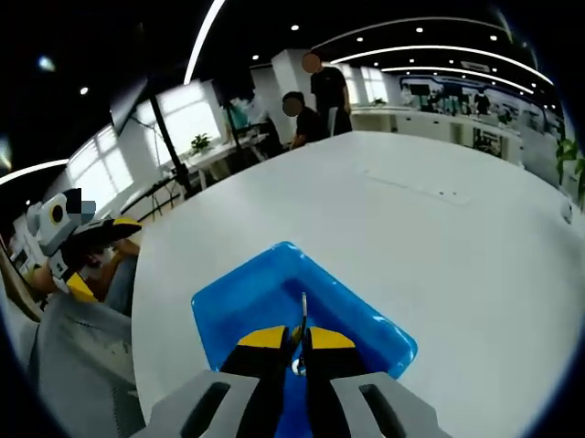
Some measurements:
less depth (pixel (x=221, y=329) vs pixel (x=232, y=262)) = pixel (x=221, y=329)
camera-to-pixel (x=303, y=222) distance (mm) = 330
farther object (pixel (x=272, y=287) | pixel (x=319, y=230)) = pixel (x=319, y=230)
farther target (pixel (x=223, y=235), pixel (x=410, y=298)) = pixel (x=223, y=235)
pixel (x=223, y=235) → pixel (x=232, y=262) length (mm) = 94
